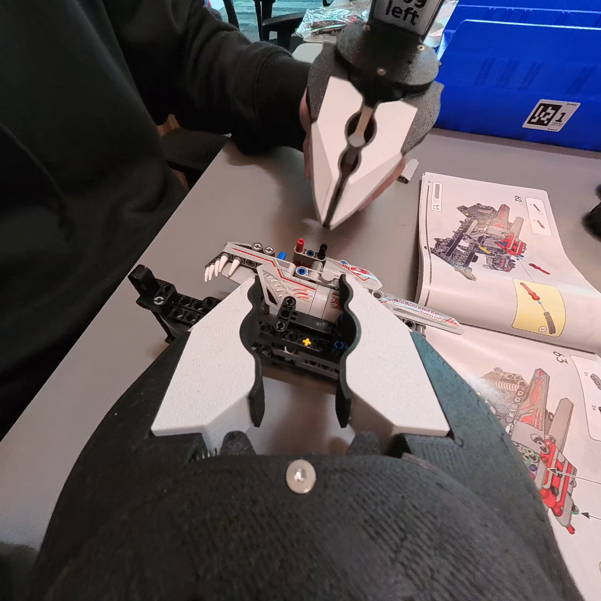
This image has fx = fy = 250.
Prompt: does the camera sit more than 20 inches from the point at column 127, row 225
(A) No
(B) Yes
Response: A

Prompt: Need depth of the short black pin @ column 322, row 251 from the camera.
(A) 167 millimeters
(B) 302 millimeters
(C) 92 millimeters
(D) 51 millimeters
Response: A

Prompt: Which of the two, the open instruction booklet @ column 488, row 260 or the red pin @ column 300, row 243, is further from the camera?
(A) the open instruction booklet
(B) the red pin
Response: A

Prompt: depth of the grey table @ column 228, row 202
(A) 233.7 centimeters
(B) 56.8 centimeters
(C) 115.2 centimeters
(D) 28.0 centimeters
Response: D

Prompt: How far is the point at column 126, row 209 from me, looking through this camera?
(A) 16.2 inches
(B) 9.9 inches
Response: B

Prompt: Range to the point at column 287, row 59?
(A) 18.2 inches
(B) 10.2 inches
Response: B

